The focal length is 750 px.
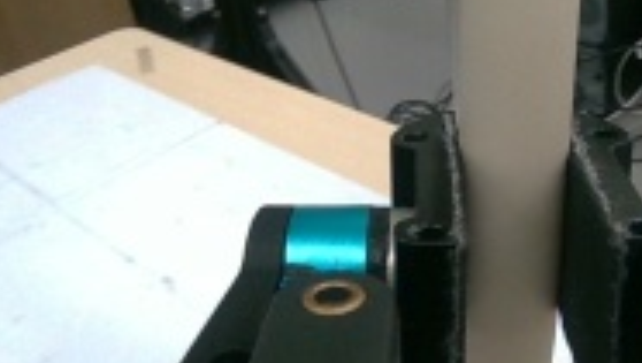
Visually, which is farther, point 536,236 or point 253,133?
point 253,133

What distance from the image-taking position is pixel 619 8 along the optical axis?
159.3 cm

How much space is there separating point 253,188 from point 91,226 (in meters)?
0.10

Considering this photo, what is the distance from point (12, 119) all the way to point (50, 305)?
0.26 meters

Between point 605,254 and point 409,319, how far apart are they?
0.071 feet

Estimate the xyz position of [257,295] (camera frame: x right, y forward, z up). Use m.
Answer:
(-0.006, 0.080, -0.012)

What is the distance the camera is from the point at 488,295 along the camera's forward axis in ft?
0.32

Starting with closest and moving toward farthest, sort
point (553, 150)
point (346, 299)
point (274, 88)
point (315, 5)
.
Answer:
point (346, 299), point (553, 150), point (274, 88), point (315, 5)

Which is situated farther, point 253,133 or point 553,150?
point 253,133

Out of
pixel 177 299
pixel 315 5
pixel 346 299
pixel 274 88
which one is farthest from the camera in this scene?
pixel 315 5

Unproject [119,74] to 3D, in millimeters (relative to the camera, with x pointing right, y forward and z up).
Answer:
(-182, 717, 99)

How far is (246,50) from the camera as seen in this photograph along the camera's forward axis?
154.2 cm

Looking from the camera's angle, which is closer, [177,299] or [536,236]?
[536,236]

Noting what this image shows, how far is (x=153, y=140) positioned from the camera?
0.58 metres

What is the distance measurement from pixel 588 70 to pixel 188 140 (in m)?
1.33

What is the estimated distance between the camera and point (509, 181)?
9.2 centimetres

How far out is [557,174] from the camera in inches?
3.57

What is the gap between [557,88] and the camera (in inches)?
3.38

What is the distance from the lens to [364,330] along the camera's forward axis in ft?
0.20

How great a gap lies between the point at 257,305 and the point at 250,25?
1.49m

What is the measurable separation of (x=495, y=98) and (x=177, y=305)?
352 mm

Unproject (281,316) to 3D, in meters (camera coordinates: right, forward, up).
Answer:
(-0.003, 0.066, -0.011)

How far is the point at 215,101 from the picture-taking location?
62.7cm
